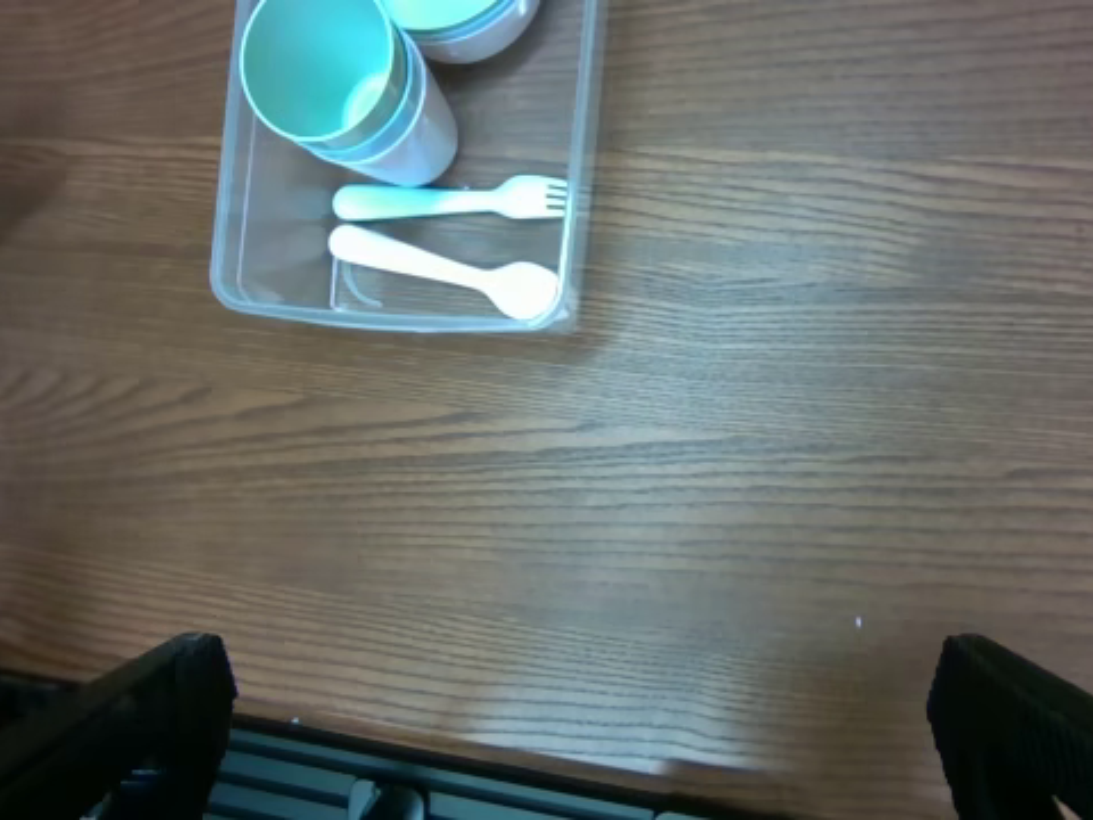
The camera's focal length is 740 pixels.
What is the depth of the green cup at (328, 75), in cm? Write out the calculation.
Real span ~ 7.6 cm
Edges: (242, 75), (406, 75)
Span in the image = 406 - 242 = 164 px
Distance = focal length * real span / span in the image = 740 * 7.6 / 164 = 34.3 cm
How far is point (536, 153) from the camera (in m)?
0.443
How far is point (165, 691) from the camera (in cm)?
8.2
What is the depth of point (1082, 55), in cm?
39.0
